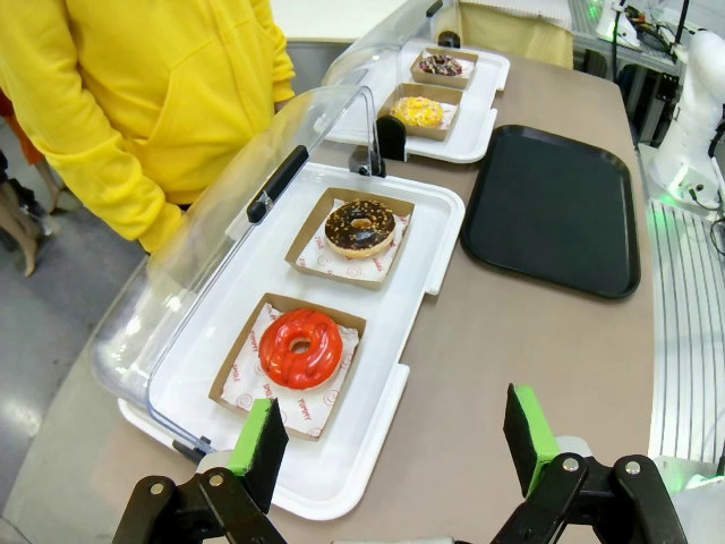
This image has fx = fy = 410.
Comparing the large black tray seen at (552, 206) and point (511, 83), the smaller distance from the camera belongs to the large black tray seen at (552, 206).
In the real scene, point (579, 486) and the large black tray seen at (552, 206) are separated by 568 millimeters, point to point.
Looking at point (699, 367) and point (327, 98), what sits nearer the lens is point (327, 98).
